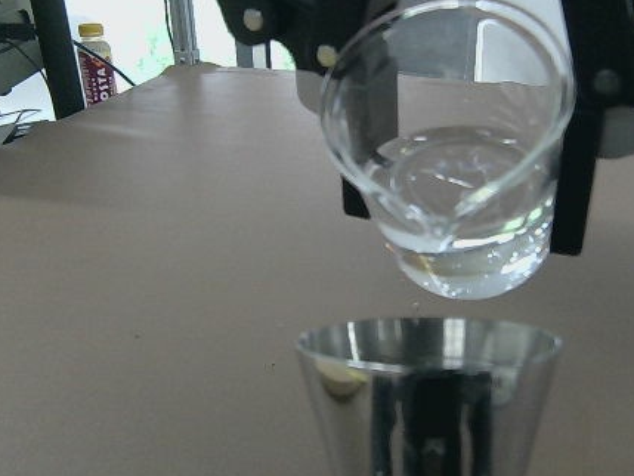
What depth would a depth sensor at the camera report for point (21, 15)?
Answer:
approximately 96 centimetres
i need the depth for point (609, 56)
Answer:
approximately 13 centimetres
Farther one, point (18, 15) or point (439, 147)?
Answer:
point (18, 15)
How far from the camera would you say point (145, 89) is?
Answer:
approximately 105 centimetres
Let me know the depth of point (129, 368).
Answer:
approximately 42 centimetres
Compute the norm of the vector from point (145, 89) to point (21, 15).
Answer:
approximately 19 centimetres
From this vantage point, how far off is point (390, 461)?
Answer:
approximately 17 centimetres
Straight-line distance, point (439, 147) to point (18, 15)?
Answer:
approximately 96 centimetres
